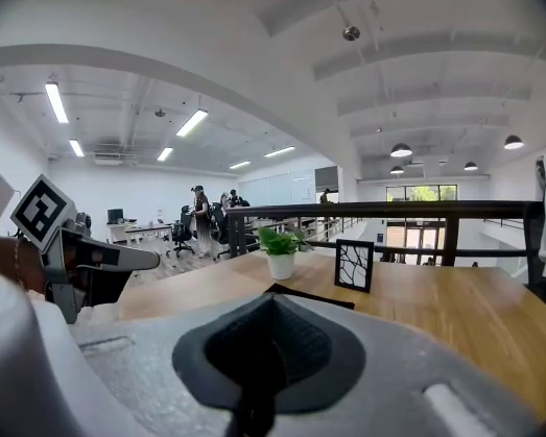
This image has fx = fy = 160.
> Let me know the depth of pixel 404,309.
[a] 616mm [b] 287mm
[b] 287mm
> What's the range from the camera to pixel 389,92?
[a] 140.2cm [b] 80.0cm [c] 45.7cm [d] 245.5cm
[d] 245.5cm
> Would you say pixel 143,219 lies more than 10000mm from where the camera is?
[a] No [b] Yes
[a] No
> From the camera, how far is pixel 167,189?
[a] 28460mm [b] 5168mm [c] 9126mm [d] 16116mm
[b] 5168mm
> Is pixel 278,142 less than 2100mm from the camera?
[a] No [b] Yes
[a] No
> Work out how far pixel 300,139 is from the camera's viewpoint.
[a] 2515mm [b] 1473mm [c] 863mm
[a] 2515mm
